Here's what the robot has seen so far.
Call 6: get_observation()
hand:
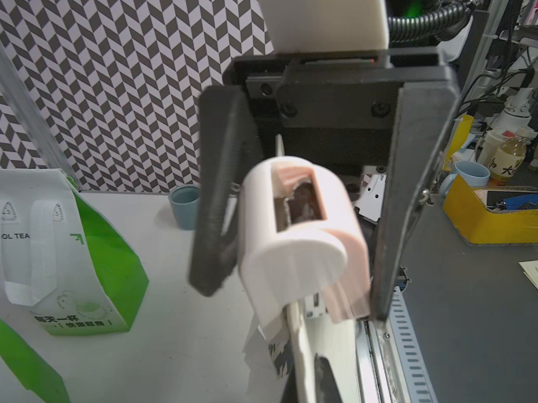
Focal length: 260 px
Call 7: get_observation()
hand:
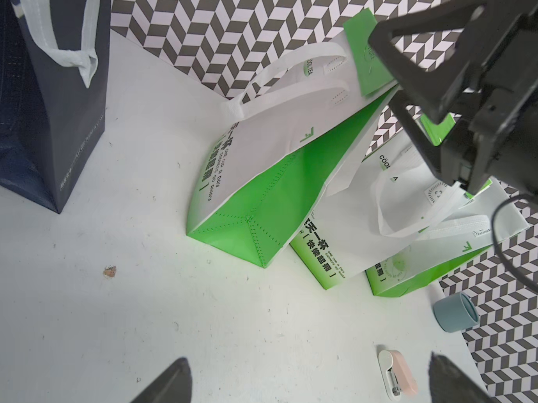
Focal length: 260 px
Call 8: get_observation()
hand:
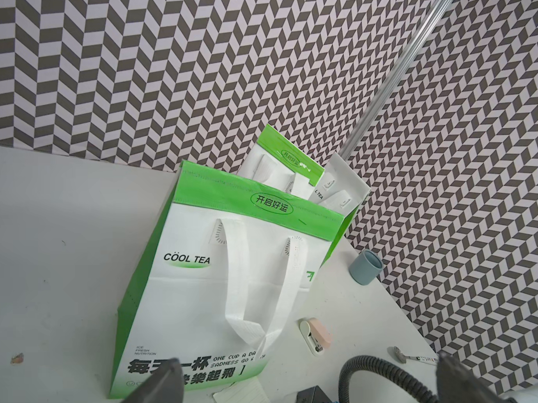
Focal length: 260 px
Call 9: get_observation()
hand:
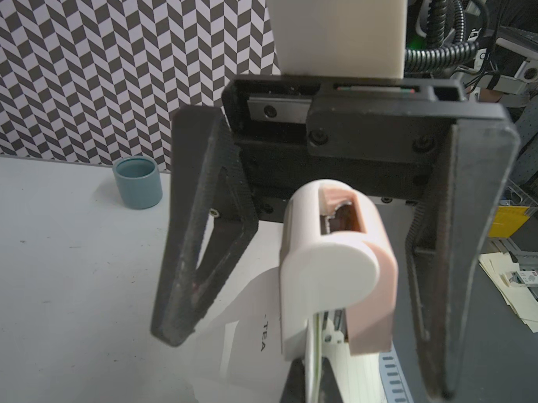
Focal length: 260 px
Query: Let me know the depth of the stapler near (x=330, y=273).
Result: approx. 8 cm
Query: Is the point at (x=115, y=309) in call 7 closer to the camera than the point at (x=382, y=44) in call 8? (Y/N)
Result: Y
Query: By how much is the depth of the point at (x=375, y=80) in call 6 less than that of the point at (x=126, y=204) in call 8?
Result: 44 cm
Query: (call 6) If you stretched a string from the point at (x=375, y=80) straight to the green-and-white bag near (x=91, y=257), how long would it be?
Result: approx. 41 cm
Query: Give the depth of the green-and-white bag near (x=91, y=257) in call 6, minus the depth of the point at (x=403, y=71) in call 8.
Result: -43 cm
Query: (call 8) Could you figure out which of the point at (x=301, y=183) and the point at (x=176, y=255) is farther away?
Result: the point at (x=301, y=183)
